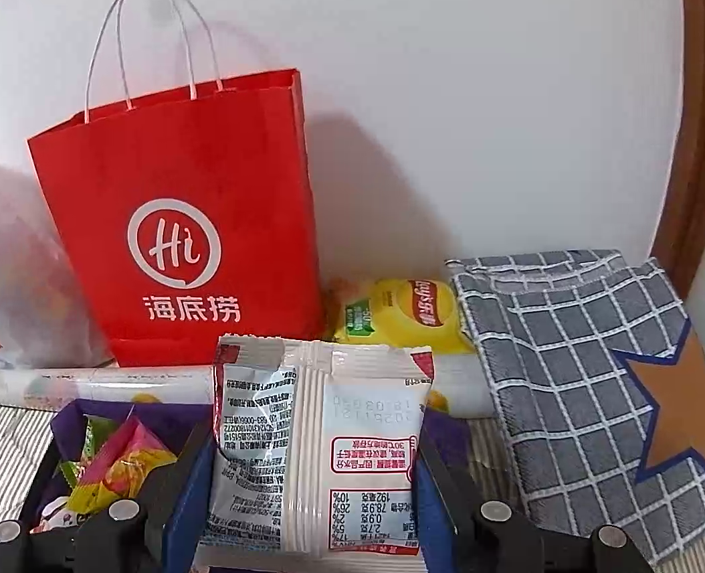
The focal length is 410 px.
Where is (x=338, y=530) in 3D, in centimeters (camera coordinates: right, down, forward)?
(-0.2, 5.7, 8.5)

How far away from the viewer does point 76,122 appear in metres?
0.30

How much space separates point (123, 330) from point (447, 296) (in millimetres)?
337

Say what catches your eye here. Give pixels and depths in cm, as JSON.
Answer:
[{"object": "yellow chip bag", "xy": [403, 312], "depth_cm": 41.3}, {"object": "grey checked cloth", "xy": [583, 380], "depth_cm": 32.0}, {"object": "white snack packet", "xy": [322, 454], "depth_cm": 9.6}]

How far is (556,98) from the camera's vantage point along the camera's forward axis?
36.7cm

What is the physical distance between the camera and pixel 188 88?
0.33 m

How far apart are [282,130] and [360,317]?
20.3cm

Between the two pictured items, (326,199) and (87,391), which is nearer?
(87,391)

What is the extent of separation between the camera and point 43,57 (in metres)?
0.30

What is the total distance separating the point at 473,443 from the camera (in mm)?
335

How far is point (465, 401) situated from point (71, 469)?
350 mm

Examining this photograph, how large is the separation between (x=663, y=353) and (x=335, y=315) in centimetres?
34.4

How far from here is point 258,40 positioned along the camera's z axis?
1.087 ft

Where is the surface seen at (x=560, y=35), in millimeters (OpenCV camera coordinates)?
(220, -262, 329)

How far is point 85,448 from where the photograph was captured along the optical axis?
25.6 cm

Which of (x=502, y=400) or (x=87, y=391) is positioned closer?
(x=502, y=400)

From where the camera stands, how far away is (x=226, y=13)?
0.31 m

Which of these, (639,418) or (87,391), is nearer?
(639,418)
